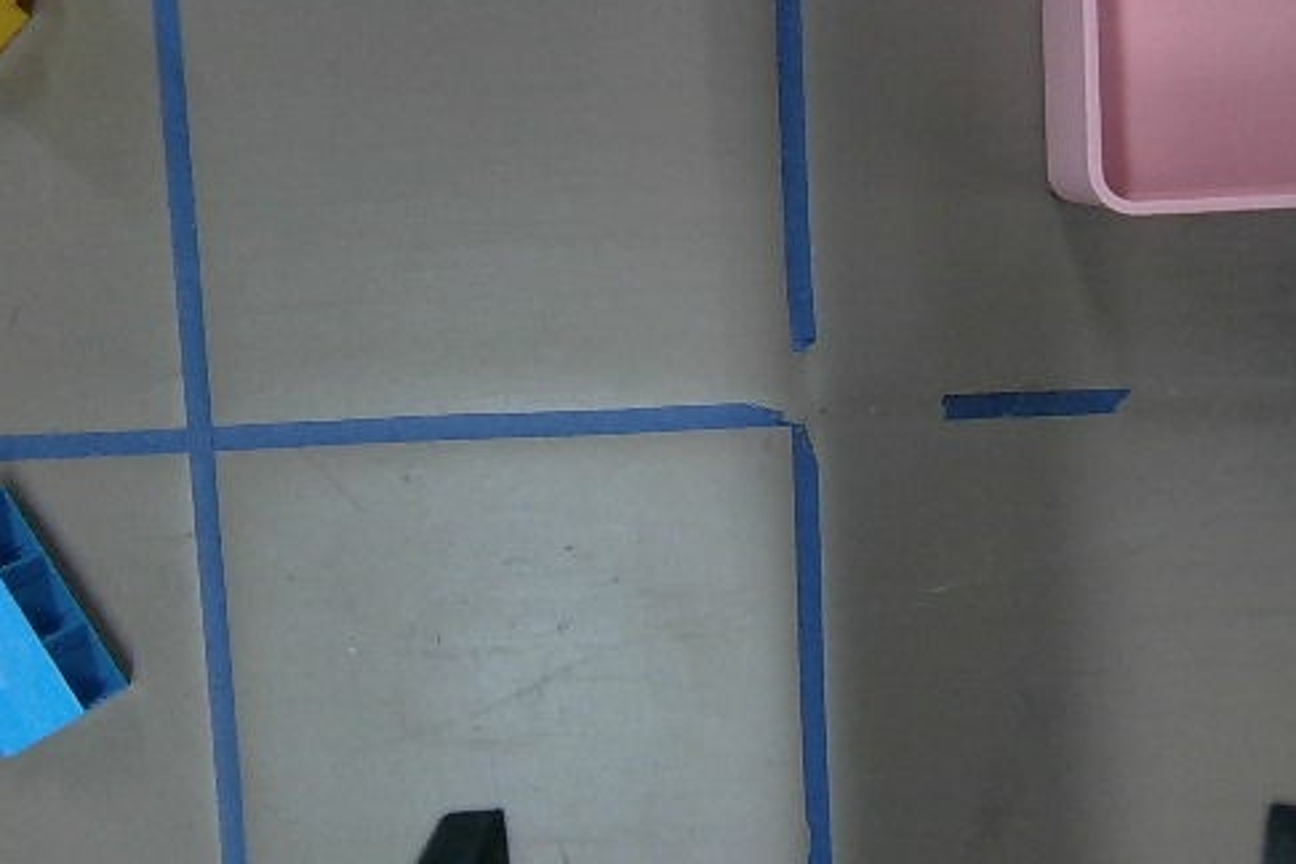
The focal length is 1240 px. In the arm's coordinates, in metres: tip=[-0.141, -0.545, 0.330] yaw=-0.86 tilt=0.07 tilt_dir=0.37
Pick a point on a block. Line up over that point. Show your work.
Block: pixel (28, 665)
Where the gripper would land: (815, 481)
Offset right in the image ≈ -0.301 m
Offset up in the image ≈ -0.060 m
Image right, in the arm's axes = (cos(yaw), sin(yaw)) = (cos(-0.86), sin(-0.86)) = (0.652, -0.758)
Image up, in the arm's axes = (-sin(yaw), cos(yaw)) = (0.758, 0.652)
Move = offset right × image right + offset up × image up = -0.301 × (0.652, -0.758) + (-0.060) × (0.758, 0.652) = (-0.242, 0.189) m
Goal = tip + move = (-0.141, -0.545) + (-0.242, 0.189) = (-0.383, -0.356) m
Distance to move = √((-0.242)² + 0.189²) = 0.307 m
Already lined up (within 0.02 m)? 0.307 ≥ 0.02, so no
